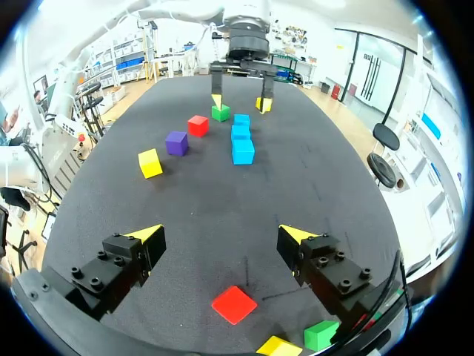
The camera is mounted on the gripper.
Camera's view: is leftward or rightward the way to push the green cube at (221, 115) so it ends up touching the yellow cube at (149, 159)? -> Leftward.
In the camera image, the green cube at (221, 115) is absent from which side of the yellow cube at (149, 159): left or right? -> Left.
